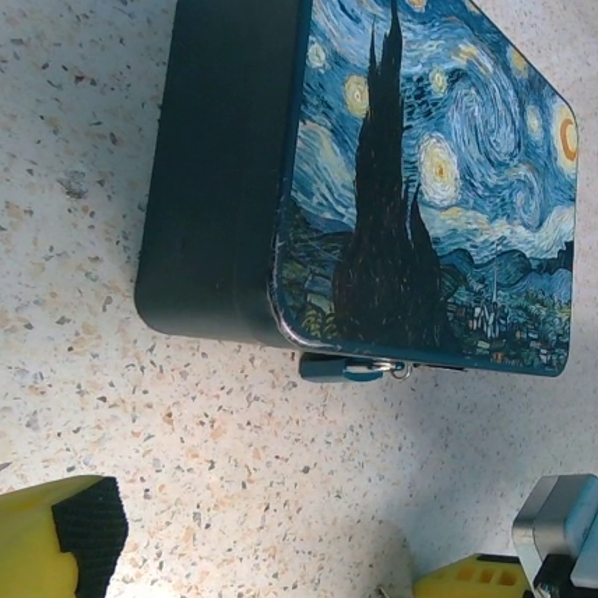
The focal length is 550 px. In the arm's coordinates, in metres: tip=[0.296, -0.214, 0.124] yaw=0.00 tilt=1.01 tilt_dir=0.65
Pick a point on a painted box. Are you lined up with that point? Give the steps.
Painted box: at (393, 194)
Going straight down, the gripper lands at: (98, 433)
Gap right in the image ~ 0.047 m
Gap up in the image ~ 0.071 m
Image right, in the arm's axes = (cos(yaw), sin(yaw)) = (cos(0.00), sin(0.00)) = (1.000, 0.000)
Image up, in the arm's axes = (-sin(yaw), cos(yaw)) = (0.000, 1.000)
Move = gap right * image right + gap up * image up = 0.047 * (1.000, 0.000) + 0.071 * (0.000, 1.000) = (0.047, 0.071) m
Target = tip + move = (0.296, -0.214) + (0.047, 0.071) = (0.343, -0.143) m
Distance to move = sqrt(0.047**2 + 0.071**2) = 0.085 m
Lined up (within 0.02 m)? 0.085 >= 0.02, so no
